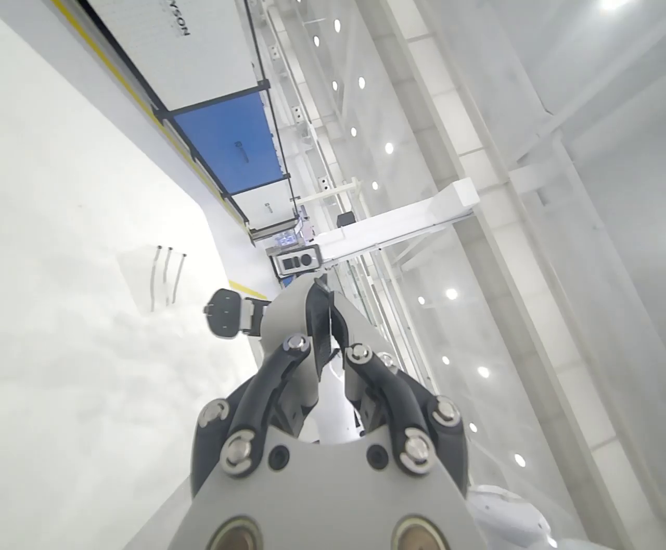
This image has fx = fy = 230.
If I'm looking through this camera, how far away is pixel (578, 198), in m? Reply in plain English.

Looking through the camera, pixel (578, 198) is about 2.442 metres away.

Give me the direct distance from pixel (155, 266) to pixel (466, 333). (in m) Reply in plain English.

The actual distance between pixel (155, 266) and pixel (466, 333) is close to 4.464 metres.

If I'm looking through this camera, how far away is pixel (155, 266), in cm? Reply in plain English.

From where the picture was taken, pixel (155, 266) is about 38.8 centimetres away.

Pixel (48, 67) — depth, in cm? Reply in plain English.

The distance between the lens and pixel (48, 67) is 29.9 centimetres.

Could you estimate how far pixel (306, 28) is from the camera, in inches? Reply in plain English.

From where the picture was taken, pixel (306, 28) is about 187.9 inches away.

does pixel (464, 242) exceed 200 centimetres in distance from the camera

Yes.

